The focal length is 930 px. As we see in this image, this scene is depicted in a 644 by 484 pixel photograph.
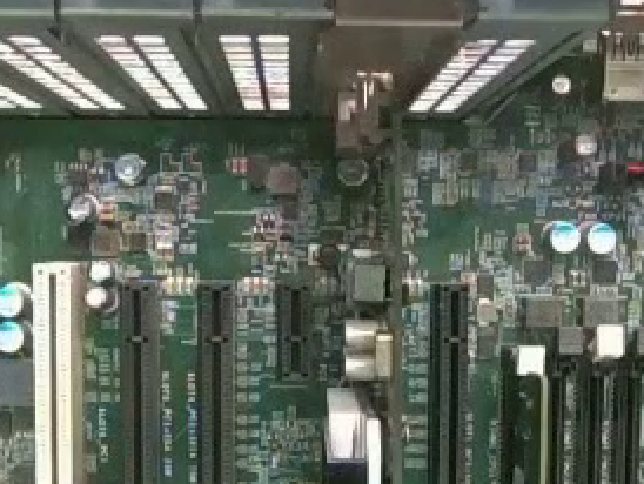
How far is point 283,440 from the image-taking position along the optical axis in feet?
0.81

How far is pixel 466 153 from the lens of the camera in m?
0.25

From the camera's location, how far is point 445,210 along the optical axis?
248mm

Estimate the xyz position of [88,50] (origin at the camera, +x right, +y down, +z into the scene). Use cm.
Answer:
(-4.0, -3.3, 16.2)

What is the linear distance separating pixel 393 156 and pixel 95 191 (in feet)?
0.26

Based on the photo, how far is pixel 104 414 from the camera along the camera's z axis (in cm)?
24.3

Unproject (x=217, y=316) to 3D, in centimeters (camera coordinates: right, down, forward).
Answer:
(-2.7, 2.0, 24.3)

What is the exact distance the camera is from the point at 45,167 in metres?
0.24

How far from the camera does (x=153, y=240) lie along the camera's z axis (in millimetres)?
245

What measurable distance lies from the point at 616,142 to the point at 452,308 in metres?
0.06

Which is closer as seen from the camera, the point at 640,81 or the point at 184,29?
the point at 184,29

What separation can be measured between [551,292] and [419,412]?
4.8 cm

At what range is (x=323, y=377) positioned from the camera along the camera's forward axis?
24.6 cm

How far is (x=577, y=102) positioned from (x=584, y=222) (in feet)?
0.10

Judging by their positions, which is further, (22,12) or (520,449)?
(520,449)

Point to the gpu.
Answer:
[386,311]

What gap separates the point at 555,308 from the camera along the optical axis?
9.62 inches
